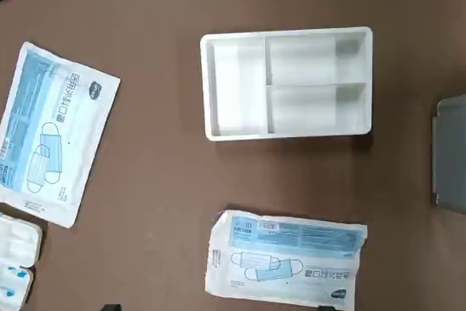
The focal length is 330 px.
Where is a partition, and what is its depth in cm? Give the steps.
Location: (286, 82)
Endpoints: (203, 88), (372, 80)
Size in the image = sqrt((372 - 203)^2 + (88 - 80)^2) = 169 px
Physical size ≈ 23.6 cm
Distance from the camera = focal length * physical size / size in the image = 330 * 23.6 / 169 = 46.1 cm
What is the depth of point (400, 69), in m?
0.484
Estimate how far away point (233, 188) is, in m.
0.515
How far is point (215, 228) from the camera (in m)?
0.516
